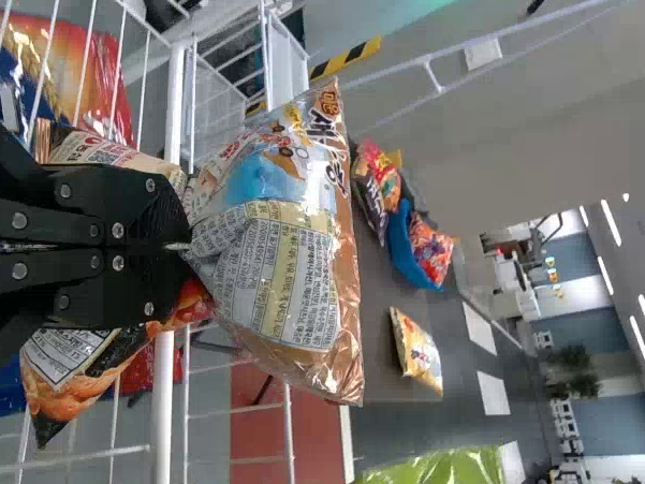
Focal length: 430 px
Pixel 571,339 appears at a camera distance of 796.4 cm.
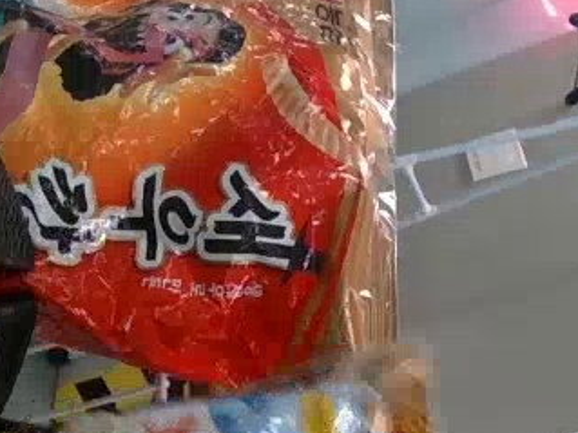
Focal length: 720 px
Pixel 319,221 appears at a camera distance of 20.6 cm.
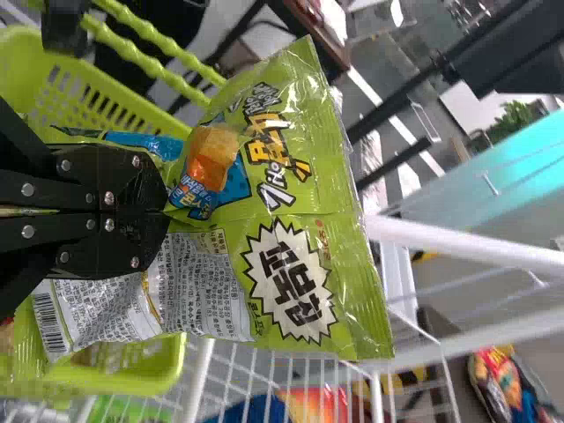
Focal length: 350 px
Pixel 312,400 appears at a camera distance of 38.2 cm.
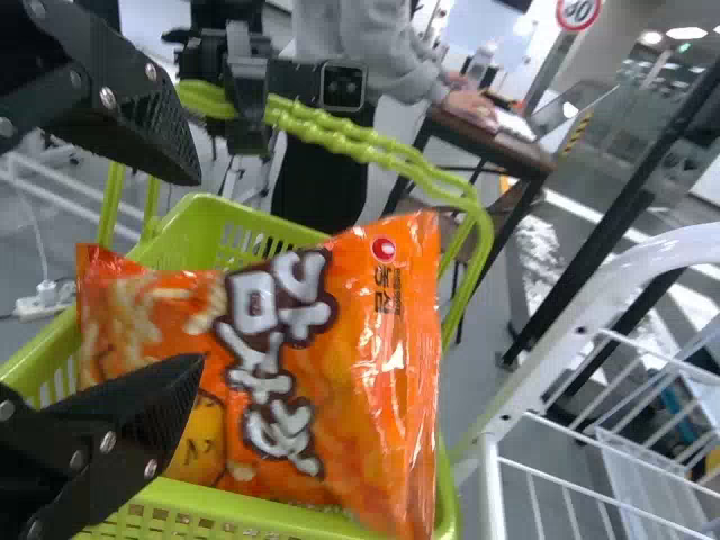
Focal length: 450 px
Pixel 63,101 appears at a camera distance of 9.7 cm.
